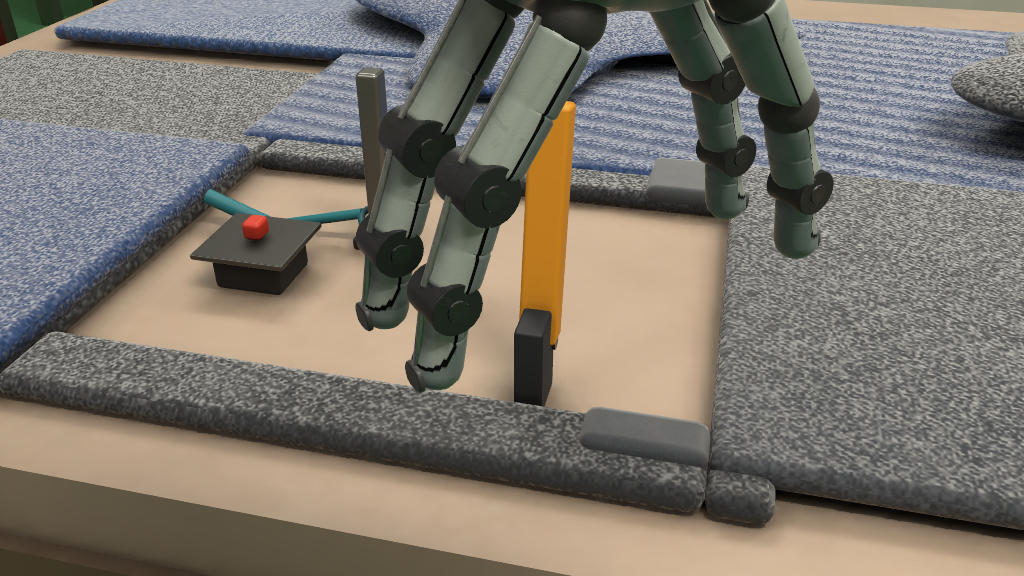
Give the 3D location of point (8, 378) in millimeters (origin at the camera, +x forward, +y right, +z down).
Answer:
(770, -428, 77)

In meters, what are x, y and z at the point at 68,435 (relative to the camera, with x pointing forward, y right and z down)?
(0.742, -0.363, 0.121)

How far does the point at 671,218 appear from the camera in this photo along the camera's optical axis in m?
1.065

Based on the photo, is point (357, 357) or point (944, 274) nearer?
point (357, 357)

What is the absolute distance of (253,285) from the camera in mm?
918

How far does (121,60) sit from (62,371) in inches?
34.47

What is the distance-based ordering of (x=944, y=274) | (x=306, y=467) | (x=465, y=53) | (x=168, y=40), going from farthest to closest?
(x=168, y=40), (x=944, y=274), (x=306, y=467), (x=465, y=53)

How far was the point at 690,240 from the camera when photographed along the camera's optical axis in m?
1.020

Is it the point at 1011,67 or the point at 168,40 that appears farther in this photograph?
the point at 168,40

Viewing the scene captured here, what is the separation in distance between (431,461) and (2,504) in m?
0.358

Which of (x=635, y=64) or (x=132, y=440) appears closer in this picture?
(x=132, y=440)

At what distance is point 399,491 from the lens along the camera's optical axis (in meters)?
0.688

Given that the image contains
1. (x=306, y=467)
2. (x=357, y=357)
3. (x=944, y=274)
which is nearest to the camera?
(x=306, y=467)

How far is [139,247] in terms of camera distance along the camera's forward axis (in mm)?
954

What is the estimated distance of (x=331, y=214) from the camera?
1.001 m

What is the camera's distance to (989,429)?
696 mm

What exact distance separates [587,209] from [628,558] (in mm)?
533

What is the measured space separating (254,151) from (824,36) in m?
1.000

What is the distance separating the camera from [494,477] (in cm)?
68.8

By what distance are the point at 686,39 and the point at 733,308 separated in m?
0.569

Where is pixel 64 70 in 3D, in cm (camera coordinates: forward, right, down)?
(144.2, -71.2, -34.6)

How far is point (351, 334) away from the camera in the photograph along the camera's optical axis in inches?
34.00

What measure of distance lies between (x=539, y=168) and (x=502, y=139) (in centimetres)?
47.2
